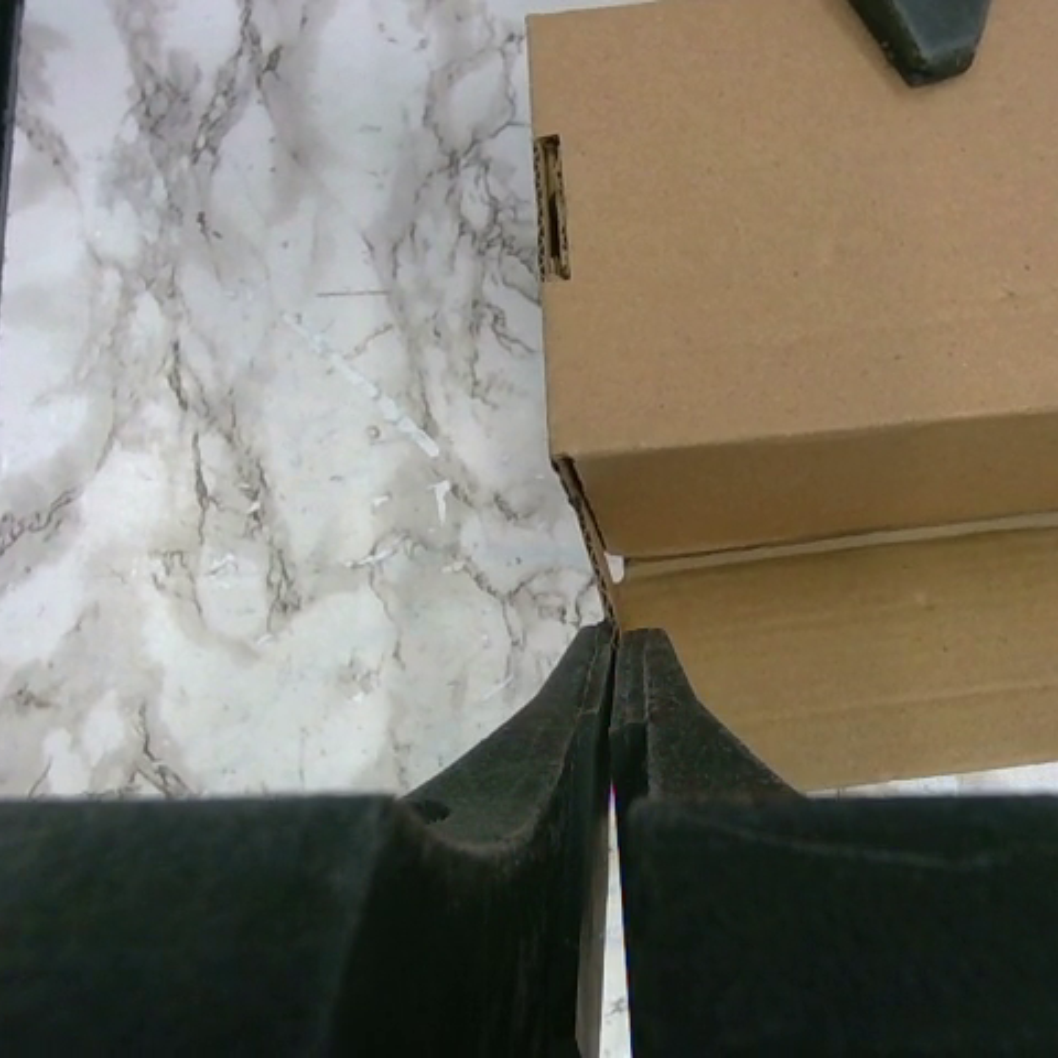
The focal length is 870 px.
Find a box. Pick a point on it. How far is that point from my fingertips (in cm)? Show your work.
Where the fingertips would meet: pixel (621, 639), depth ~ 14.9 cm
Box: pixel (957, 384), depth ~ 14.6 cm
Forward = object depth - fingertip depth = 14.6 - 14.9 = -0.3 cm
Right of the fingertips ~ 5.7 cm
Down from the fingertips ~ -4.3 cm
Total distance = sqrt(forward**2 + right**2 + down**2) = sqrt((-0.3)**2 + 5.7**2 + (-4.3)**2) = 7.1 cm
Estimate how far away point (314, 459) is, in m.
0.37
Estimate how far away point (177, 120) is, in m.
0.38
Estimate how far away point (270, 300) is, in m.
0.38
